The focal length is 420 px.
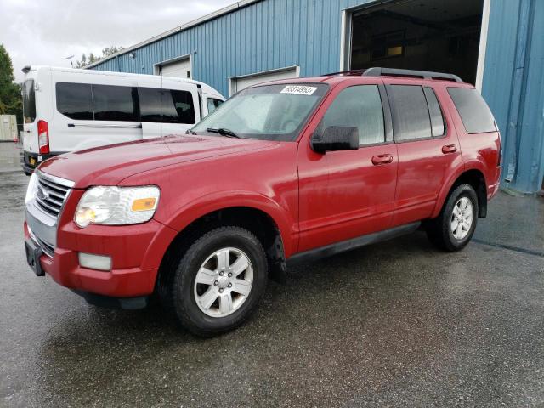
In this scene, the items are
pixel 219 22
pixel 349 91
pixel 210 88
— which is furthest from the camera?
pixel 219 22

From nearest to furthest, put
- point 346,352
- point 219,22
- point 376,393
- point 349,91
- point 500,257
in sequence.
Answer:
point 376,393, point 346,352, point 349,91, point 500,257, point 219,22

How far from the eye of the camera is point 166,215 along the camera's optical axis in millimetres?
2443

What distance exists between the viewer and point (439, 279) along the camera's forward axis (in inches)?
151

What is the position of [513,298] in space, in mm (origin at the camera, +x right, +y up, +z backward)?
(1962, -769, -3428)

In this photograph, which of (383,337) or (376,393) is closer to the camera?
(376,393)

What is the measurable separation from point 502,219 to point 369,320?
4.22 metres

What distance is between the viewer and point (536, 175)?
25.9ft

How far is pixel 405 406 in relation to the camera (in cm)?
211

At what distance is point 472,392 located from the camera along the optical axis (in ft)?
7.30

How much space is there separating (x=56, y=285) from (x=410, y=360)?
115 inches

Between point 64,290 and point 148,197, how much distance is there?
1.70m

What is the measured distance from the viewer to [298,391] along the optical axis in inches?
88.0

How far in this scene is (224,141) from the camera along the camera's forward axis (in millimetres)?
3184

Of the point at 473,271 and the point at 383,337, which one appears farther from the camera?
the point at 473,271

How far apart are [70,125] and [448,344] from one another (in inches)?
317

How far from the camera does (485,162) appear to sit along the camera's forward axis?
4621 mm

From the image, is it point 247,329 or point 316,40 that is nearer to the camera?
point 247,329

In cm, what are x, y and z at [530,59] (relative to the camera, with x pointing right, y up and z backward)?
(467, 262, -762)

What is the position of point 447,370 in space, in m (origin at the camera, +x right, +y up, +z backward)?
(1.01, -0.95, -2.42)

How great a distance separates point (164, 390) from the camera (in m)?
2.24

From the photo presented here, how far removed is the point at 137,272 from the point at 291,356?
1046mm

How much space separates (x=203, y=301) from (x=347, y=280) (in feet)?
5.21
